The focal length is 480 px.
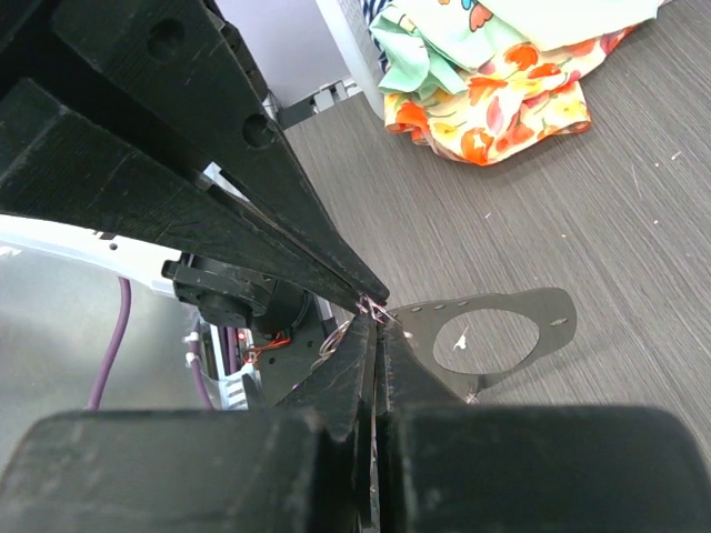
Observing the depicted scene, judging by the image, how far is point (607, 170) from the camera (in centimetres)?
41.2

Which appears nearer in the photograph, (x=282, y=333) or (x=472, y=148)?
(x=472, y=148)

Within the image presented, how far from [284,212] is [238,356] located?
14.46 inches

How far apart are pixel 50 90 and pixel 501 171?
1.356 feet

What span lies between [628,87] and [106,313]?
0.59m

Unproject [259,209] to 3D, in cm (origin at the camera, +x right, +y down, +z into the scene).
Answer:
(-2.5, -1.5, 13.1)

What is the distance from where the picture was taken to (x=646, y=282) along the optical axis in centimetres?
36.4

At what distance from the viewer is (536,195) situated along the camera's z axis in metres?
0.43

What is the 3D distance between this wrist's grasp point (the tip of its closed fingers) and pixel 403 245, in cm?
31.2

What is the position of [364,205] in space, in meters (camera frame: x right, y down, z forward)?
(0.011, -0.061, 0.490)

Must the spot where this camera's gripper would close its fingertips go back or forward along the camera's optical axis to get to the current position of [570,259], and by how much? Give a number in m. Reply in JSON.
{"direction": "forward", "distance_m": 0.244}

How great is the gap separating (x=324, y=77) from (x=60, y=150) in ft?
1.90

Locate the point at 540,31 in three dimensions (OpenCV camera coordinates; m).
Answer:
(0.170, -0.215, 0.429)

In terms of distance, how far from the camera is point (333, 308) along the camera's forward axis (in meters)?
0.46

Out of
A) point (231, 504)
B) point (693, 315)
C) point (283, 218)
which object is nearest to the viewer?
point (231, 504)

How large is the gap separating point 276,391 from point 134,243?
7.00 inches

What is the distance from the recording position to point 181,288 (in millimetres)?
345

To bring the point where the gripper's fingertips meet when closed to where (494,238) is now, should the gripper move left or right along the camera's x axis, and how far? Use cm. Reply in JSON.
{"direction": "right", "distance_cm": 11.9}

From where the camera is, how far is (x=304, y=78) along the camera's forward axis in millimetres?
621

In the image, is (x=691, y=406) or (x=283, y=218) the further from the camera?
(x=691, y=406)

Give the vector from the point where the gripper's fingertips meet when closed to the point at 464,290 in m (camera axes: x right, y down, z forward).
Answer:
(0.090, 0.001, 0.268)

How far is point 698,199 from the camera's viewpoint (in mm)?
374

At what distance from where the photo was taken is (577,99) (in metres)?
0.42

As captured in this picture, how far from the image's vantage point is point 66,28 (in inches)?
3.22

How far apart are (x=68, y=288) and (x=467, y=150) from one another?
0.49 metres

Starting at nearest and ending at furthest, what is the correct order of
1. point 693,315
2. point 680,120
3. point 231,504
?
point 231,504
point 693,315
point 680,120

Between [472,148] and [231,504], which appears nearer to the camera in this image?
[231,504]
